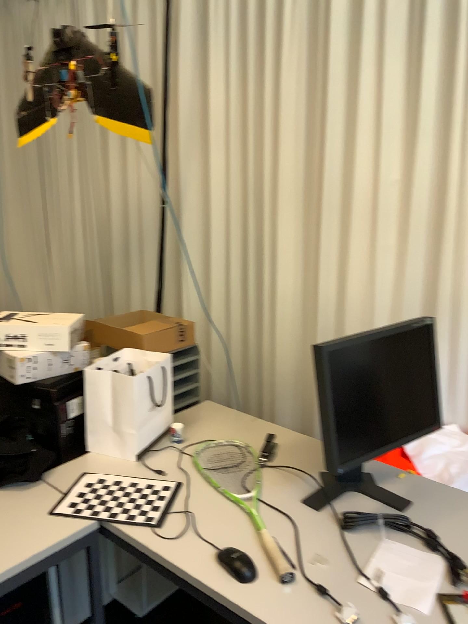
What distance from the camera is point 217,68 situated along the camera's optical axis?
7.21ft

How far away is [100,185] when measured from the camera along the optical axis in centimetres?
280

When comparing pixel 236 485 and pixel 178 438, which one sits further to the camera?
pixel 178 438

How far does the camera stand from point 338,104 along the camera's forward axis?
188 cm

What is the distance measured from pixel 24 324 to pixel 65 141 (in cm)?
152

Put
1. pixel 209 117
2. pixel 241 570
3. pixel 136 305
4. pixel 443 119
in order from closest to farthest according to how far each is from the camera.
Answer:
pixel 241 570 < pixel 443 119 < pixel 209 117 < pixel 136 305

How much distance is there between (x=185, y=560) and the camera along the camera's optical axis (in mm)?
1250

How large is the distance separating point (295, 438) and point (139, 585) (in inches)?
33.4

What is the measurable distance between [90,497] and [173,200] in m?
1.42

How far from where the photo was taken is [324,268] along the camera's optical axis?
2039 mm

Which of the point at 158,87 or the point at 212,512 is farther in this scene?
the point at 158,87

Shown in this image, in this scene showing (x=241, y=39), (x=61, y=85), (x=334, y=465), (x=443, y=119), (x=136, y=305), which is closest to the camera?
(x=334, y=465)

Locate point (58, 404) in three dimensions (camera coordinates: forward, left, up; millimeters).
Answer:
(1800, 605, -345)

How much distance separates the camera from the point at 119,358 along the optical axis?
1.89 meters

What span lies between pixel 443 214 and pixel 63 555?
158 cm

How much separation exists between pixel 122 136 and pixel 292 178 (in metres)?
0.67

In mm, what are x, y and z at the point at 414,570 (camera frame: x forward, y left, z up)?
(1242, -434, -635)

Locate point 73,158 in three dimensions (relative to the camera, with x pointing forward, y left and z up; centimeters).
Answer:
(290, 89, 82)

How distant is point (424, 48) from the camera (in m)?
1.68

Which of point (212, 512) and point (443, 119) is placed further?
point (443, 119)

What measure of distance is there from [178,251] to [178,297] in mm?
249

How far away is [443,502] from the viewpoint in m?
1.53

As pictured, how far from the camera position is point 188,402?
7.18 feet
